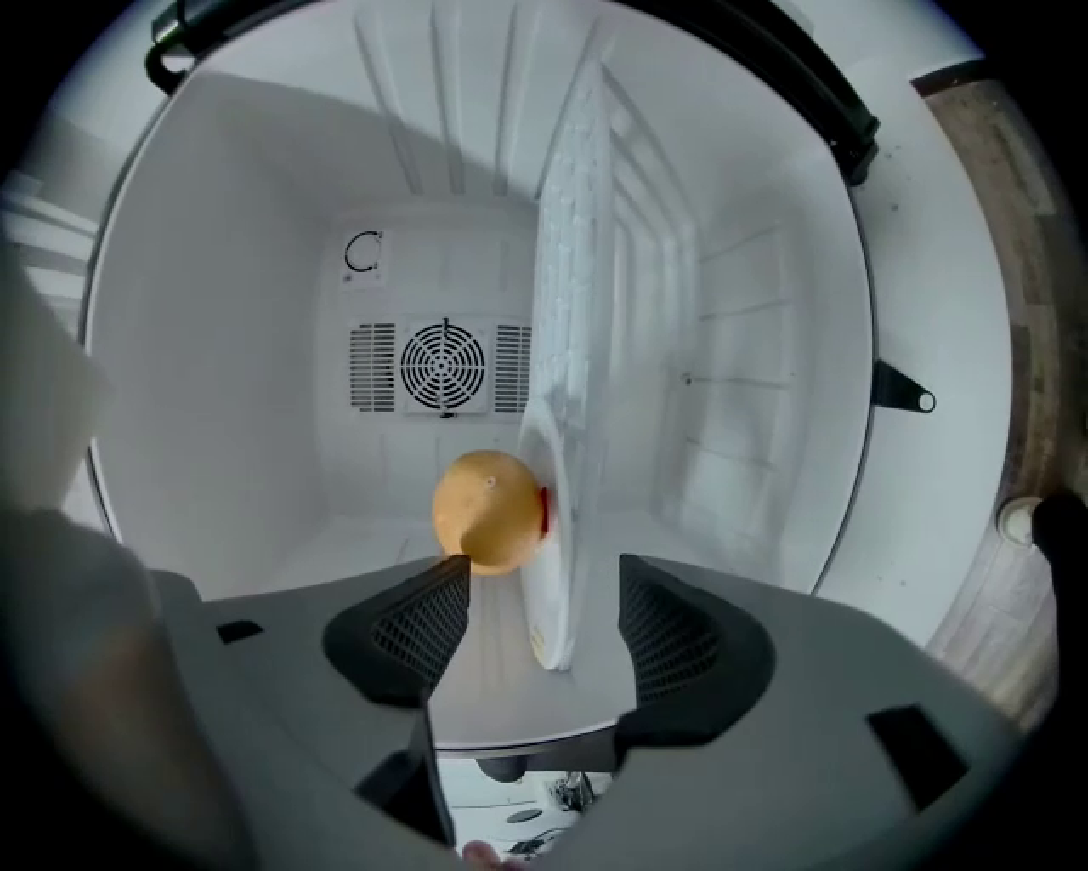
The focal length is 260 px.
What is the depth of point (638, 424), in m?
0.272
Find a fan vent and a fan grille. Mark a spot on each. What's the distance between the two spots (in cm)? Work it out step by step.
Fan vent: pixel (371, 354), depth ~ 21.9 cm
Fan grille: pixel (444, 368), depth ~ 23.0 cm
Offset in the image plane ~ 7.7 cm
Depth offset = 23.0 - 21.9 = 1.1 cm
Distance = sqrt(offset in the image plane**2 + depth offset**2) = sqrt(7.7**2 + 1.1**2) = 7.8 cm
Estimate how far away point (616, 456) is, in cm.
27.4
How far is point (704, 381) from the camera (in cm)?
22.4
